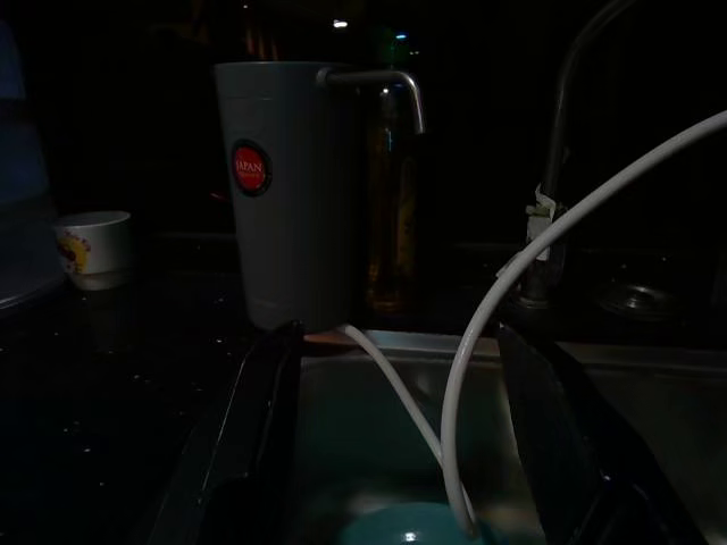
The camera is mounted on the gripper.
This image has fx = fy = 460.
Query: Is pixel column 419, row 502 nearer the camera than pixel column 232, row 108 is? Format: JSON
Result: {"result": false}
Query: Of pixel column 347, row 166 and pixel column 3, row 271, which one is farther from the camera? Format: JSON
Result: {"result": "pixel column 3, row 271"}
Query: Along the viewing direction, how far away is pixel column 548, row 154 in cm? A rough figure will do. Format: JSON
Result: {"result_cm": 43}
